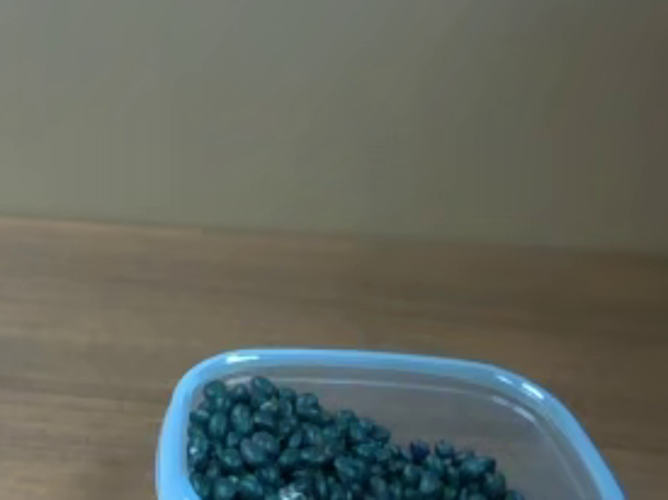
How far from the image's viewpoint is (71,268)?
538 millimetres

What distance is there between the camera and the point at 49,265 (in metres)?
0.54

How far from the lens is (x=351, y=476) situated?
11.94 inches

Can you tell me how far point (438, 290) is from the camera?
58.8cm

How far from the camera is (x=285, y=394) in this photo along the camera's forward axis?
0.33 meters

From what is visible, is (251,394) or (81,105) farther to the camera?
(81,105)

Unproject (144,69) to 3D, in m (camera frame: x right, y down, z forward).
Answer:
(-0.142, -0.135, 0.574)

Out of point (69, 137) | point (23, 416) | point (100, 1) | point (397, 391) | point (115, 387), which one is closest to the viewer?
point (397, 391)

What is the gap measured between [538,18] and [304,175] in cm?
20.2

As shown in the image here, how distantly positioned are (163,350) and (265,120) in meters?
0.22

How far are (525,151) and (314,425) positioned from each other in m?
0.39

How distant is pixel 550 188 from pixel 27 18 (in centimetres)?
42.3

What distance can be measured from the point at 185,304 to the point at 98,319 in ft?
0.20

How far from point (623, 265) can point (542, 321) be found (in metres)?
0.14

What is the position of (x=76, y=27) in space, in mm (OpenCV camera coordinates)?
(-188, -163, 554)

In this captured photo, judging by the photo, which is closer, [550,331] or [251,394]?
[251,394]

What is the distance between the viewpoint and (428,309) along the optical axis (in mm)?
558

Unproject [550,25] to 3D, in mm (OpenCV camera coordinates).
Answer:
(152, -163, 604)

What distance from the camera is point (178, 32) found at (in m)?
0.57

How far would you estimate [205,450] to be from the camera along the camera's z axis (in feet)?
0.92

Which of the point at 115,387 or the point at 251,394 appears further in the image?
the point at 115,387

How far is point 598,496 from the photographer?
29.3 centimetres

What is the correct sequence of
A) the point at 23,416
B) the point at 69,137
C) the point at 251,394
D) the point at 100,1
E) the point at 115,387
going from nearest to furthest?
the point at 251,394
the point at 23,416
the point at 115,387
the point at 100,1
the point at 69,137
